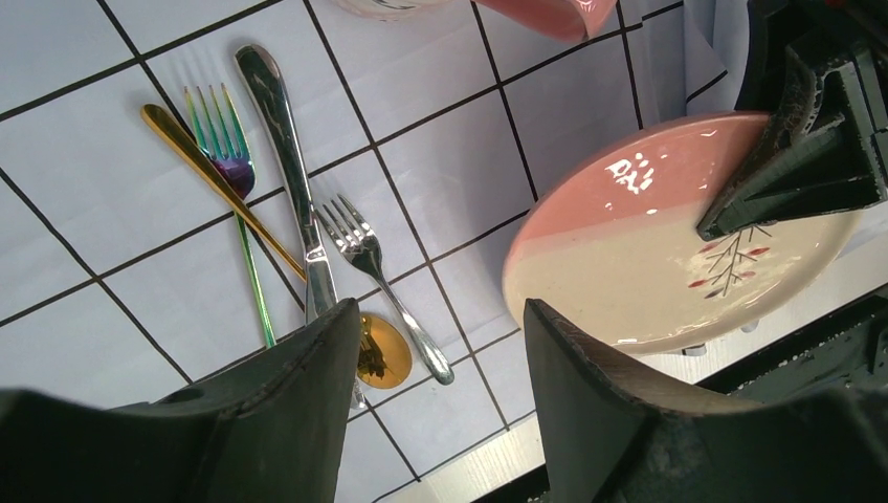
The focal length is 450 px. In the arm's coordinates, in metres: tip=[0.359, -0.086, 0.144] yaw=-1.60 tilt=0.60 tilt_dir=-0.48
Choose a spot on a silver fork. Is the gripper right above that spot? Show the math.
Silver fork: pixel (356, 240)
Where the gripper would land: (379, 208)
Gap right in the picture ≈ -0.015 m
Gap up in the picture ≈ -0.018 m
Picture right, in the arm's axes = (cos(yaw), sin(yaw)) = (cos(-1.60), sin(-1.60)) = (-0.029, -1.000)
Picture up, in the arm's axes = (-sin(yaw), cos(yaw)) = (1.000, -0.029)
Move = gap right × picture right + gap up × picture up = -0.015 × (-0.029, -1.000) + (-0.018) × (1.000, -0.029) = (-0.018, 0.016) m
Goal = tip + move = (0.359, -0.086) + (-0.018, 0.016) = (0.341, -0.070) m
Distance to move = √((-0.018)² + 0.016²) = 0.024 m
Lined up (within 0.02 m)? 0.024 ≥ 0.02, so no
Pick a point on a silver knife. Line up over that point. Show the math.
Silver knife: pixel (260, 72)
Where the gripper would land: (379, 208)
Gap right in the picture ≈ -0.057 m
Gap up in the picture ≈ 0.076 m
Picture right, in the arm's axes = (cos(yaw), sin(yaw)) = (cos(-1.60), sin(-1.60)) = (-0.029, -1.000)
Picture up, in the arm's axes = (-sin(yaw), cos(yaw)) = (1.000, -0.029)
Move = gap right × picture right + gap up × picture up = -0.057 × (-0.029, -1.000) + 0.076 × (1.000, -0.029) = (0.078, 0.055) m
Goal = tip + move = (0.359, -0.086) + (0.078, 0.055) = (0.437, -0.031) m
Distance to move = √(0.078² + 0.055²) = 0.095 m
Lined up before the move (within 0.02 m)? 0.095 ≥ 0.02, so no
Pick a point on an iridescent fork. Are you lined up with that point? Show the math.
Iridescent fork: pixel (226, 152)
Where the gripper would land: (379, 208)
Gap right in the picture ≈ -0.079 m
Gap up in the picture ≈ 0.038 m
Picture right, in the arm's axes = (cos(yaw), sin(yaw)) = (cos(-1.60), sin(-1.60)) = (-0.029, -1.000)
Picture up, in the arm's axes = (-sin(yaw), cos(yaw)) = (1.000, -0.029)
Move = gap right × picture right + gap up × picture up = -0.079 × (-0.029, -1.000) + 0.038 × (1.000, -0.029) = (0.040, 0.078) m
Goal = tip + move = (0.359, -0.086) + (0.040, 0.078) = (0.399, -0.008) m
Distance to move = √(0.040² + 0.078²) = 0.088 m
Lined up (within 0.02 m)? 0.088 ≥ 0.02, so no
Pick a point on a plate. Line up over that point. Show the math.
Plate: pixel (655, 288)
Where the gripper would land: (379, 208)
Gap right in the picture ≈ 0.178 m
Gap up in the picture ≈ -0.060 m
Picture right, in the arm's axes = (cos(yaw), sin(yaw)) = (cos(-1.60), sin(-1.60)) = (-0.029, -1.000)
Picture up, in the arm's axes = (-sin(yaw), cos(yaw)) = (1.000, -0.029)
Move = gap right × picture right + gap up × picture up = 0.178 × (-0.029, -1.000) + (-0.060) × (1.000, -0.029) = (-0.065, -0.176) m
Goal = tip + move = (0.359, -0.086) + (-0.065, -0.176) = (0.294, -0.262) m
Distance to move = √((-0.065)² + (-0.176)²) = 0.188 m
Lined up before the move (within 0.02 m)? 0.188 ≥ 0.02, so no
